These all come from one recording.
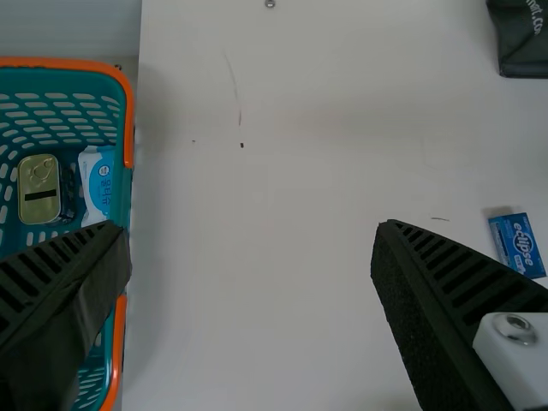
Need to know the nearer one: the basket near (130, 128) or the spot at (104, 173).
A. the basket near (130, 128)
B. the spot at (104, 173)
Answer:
A. the basket near (130, 128)
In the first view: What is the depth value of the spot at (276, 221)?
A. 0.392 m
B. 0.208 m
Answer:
A. 0.392 m
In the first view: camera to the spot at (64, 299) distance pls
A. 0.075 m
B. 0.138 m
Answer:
A. 0.075 m
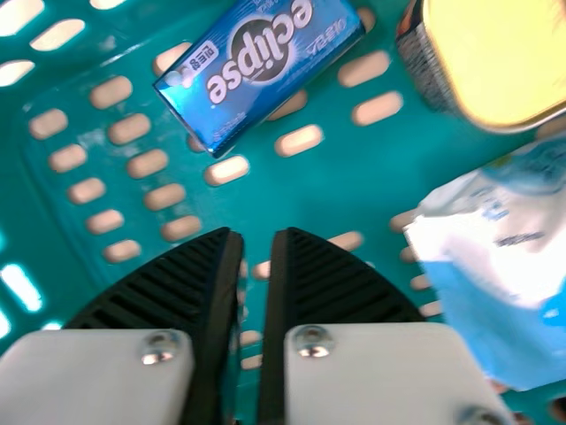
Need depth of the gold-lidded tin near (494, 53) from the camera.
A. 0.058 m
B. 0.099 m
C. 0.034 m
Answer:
B. 0.099 m
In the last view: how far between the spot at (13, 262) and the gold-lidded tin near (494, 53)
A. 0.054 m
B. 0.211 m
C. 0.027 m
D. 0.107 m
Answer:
B. 0.211 m
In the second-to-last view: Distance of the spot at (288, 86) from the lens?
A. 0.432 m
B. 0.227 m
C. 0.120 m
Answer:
A. 0.432 m
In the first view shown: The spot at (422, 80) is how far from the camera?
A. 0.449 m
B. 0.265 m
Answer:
A. 0.449 m
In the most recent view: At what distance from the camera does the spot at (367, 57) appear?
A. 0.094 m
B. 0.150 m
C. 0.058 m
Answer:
B. 0.150 m
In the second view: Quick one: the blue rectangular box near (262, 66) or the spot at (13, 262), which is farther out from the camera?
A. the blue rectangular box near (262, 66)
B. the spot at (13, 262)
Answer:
B. the spot at (13, 262)
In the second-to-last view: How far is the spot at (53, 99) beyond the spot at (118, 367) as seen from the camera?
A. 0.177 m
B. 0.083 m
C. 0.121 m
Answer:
C. 0.121 m
